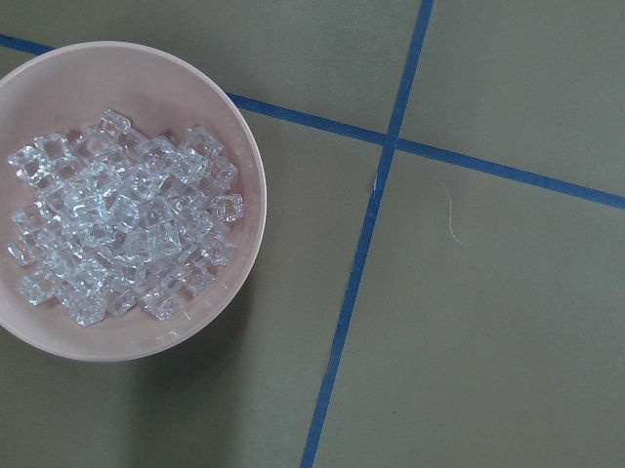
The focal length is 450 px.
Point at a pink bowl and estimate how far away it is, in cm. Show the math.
Location: (60, 92)
Endpoints: (133, 44), (133, 358)
Span in pixels = 358 − 44 = 314 px
Real span ≈ 19.8 cm
Depth = focal length × real span ÷ span in pixels = 450 × 19.8 ÷ 314 = 28.4 cm
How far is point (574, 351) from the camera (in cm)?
38.4
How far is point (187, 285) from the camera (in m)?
0.341
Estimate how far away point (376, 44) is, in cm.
38.5
